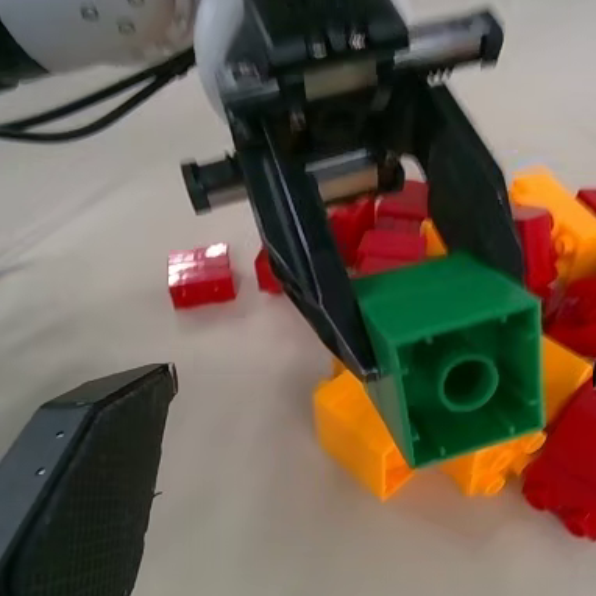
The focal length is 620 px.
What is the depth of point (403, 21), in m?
0.153
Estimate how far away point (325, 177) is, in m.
0.179
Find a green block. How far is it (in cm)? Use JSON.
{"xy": [453, 326], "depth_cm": 12.5}
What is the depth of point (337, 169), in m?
0.179
